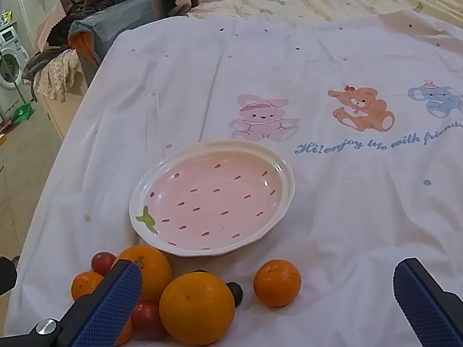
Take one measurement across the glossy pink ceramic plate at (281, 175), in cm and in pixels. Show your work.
Physical size ≈ 19.9 cm
Opposite edges: (132, 225), (292, 172)
Size in the image = √((292 - 132)² + (225 - 172)²) = 169 px
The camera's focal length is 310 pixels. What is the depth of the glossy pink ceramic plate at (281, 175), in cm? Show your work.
Distance from the camera = focal length × physical size / size in the image = 310 × 19.9 / 169 = 36.5 cm
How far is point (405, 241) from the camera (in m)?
0.29
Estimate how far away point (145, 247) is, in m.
0.27
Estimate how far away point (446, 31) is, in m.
0.71
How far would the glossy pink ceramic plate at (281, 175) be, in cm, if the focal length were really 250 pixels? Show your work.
Distance from the camera = focal length × physical size / size in the image = 250 × 19.9 / 169 = 29.4 cm
